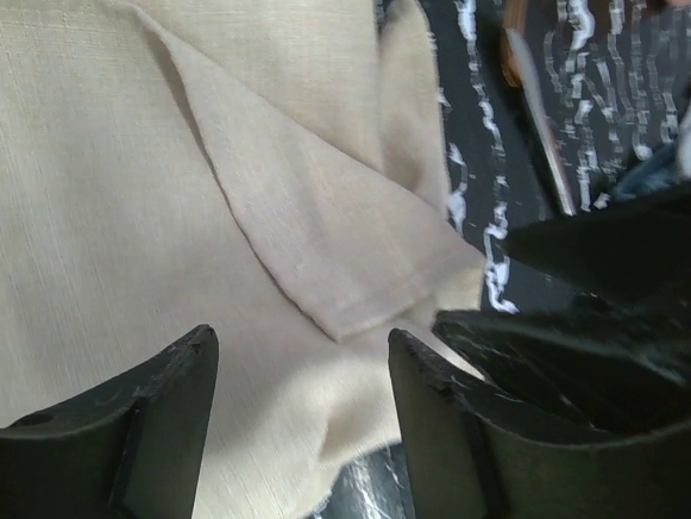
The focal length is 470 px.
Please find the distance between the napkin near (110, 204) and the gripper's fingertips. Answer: It's 0.091 meters.
